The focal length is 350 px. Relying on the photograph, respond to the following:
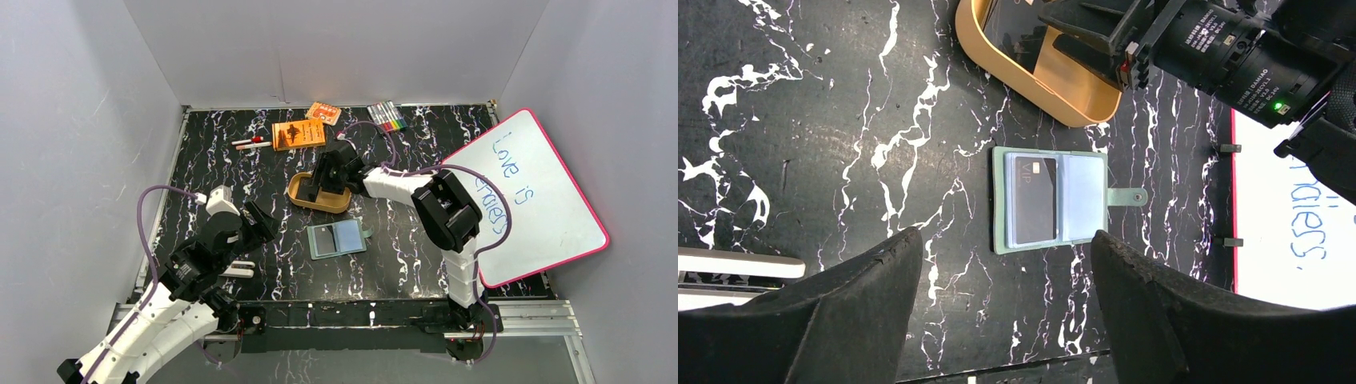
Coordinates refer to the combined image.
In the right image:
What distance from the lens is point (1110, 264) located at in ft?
0.396

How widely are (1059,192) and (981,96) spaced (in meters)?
0.128

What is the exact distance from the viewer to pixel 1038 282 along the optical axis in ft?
1.211

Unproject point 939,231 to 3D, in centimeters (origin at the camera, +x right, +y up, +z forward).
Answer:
(-6.3, -3.2, 30.8)

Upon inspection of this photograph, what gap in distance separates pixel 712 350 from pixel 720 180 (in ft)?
0.758

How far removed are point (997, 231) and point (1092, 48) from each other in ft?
0.647

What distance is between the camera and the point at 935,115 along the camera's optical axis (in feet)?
1.001

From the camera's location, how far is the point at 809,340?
66mm

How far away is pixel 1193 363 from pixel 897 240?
0.317ft

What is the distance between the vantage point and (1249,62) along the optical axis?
23.9 cm

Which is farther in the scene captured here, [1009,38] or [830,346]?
[1009,38]

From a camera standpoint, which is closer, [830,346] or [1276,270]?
[830,346]

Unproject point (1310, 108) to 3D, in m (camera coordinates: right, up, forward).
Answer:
(0.206, 0.060, 0.235)

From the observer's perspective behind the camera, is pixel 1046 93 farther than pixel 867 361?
Yes

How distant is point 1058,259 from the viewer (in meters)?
0.384

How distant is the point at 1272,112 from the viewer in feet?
0.803

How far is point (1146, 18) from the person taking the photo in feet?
0.874
